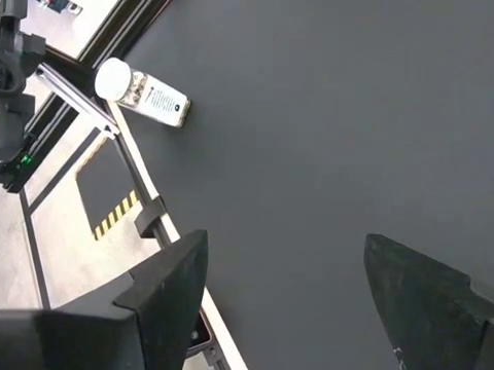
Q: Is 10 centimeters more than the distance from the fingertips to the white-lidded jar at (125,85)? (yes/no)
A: no
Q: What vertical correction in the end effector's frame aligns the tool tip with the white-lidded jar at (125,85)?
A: up: 3.2 centimeters
